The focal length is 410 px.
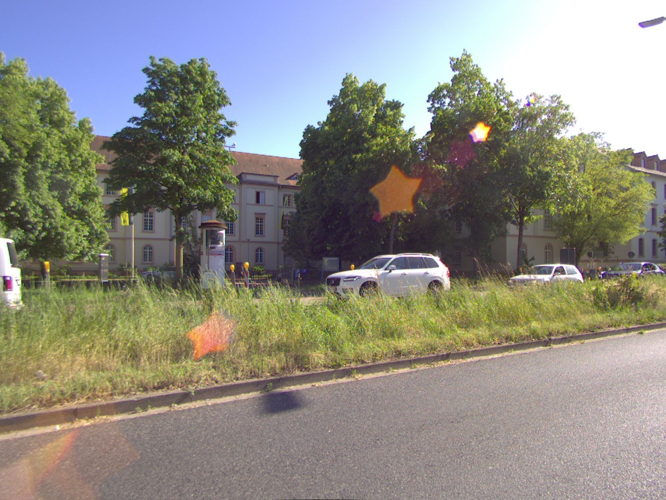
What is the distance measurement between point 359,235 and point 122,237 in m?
33.3

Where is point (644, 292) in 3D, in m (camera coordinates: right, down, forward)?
(7.98, 1.06, 10.65)

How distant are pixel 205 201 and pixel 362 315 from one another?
679 inches

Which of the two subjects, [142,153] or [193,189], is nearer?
[193,189]

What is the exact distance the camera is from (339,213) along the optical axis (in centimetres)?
3369

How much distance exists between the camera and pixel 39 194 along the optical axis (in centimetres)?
3412

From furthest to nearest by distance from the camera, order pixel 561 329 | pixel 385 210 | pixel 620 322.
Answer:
pixel 385 210 → pixel 620 322 → pixel 561 329

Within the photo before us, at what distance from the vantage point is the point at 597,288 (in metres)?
10.4

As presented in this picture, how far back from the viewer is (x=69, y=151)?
124 feet

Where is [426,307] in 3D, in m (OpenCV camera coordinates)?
(1.89, 1.11, 8.30)

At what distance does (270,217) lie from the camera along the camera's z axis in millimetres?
58021

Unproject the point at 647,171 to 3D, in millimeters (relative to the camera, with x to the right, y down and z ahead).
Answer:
(42675, -10242, 56578)

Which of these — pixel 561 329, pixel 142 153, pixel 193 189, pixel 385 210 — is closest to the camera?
pixel 561 329

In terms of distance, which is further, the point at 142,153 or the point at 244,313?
the point at 142,153

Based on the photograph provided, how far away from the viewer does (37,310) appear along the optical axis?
494 centimetres

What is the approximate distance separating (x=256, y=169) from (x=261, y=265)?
14778mm

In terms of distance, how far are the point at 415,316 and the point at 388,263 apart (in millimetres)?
7478

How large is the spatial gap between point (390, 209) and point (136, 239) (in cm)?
3575

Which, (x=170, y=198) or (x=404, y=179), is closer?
(x=170, y=198)

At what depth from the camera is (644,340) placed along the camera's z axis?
7.72 m

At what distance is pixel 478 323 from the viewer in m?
7.22

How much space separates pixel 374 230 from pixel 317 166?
733 centimetres

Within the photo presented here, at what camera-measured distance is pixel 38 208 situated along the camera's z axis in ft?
110
